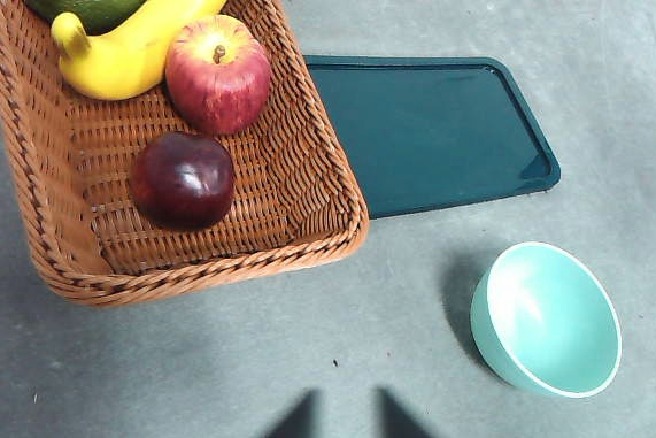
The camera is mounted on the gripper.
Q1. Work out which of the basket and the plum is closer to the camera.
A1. the plum

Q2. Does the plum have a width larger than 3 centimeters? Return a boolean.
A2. true

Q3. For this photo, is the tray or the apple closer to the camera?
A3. the apple

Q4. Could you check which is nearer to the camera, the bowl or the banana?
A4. the banana

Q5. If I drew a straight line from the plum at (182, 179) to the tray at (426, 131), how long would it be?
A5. 26.6 centimeters

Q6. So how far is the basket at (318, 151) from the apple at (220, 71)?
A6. 8.1 centimeters

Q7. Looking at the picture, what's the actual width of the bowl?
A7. 12.0 centimeters

